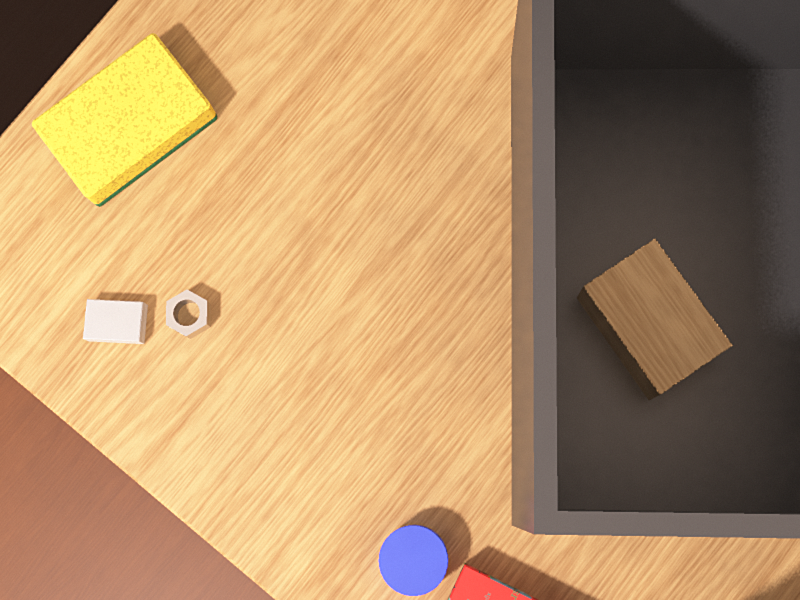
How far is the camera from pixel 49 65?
4.155 ft

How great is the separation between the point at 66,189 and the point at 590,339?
350 millimetres

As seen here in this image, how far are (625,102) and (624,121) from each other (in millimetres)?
13

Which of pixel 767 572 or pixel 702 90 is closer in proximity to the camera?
pixel 767 572

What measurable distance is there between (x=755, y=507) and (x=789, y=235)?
0.558ft

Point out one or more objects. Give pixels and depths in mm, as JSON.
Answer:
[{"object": "nut", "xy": [178, 304], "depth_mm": 768}, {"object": "block", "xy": [652, 319], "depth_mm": 717}]

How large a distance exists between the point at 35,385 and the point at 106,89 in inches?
7.58

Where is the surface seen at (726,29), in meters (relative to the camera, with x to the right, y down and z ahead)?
(0.192, -0.159, 0.719)

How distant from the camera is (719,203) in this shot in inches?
30.29

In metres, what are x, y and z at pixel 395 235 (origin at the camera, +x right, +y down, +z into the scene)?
(-0.003, -0.041, 0.779)

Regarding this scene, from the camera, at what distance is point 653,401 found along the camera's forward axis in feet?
2.46

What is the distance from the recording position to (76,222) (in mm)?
790

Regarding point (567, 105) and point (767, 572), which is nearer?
point (767, 572)

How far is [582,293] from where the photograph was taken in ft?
2.42

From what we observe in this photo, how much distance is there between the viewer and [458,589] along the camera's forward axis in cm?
71.5

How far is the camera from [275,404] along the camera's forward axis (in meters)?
0.76

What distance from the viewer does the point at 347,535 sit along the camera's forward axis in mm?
749
